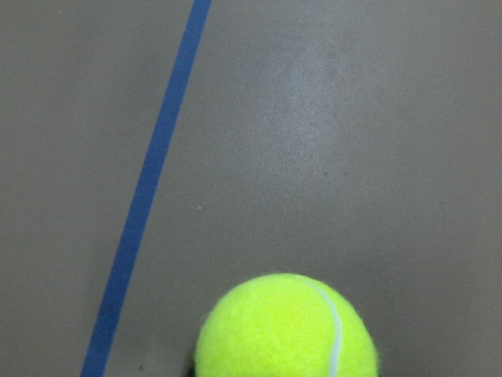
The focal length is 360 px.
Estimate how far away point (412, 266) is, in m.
0.189
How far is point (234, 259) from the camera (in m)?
0.182
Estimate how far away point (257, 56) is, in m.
0.212
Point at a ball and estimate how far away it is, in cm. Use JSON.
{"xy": [281, 325], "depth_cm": 12.1}
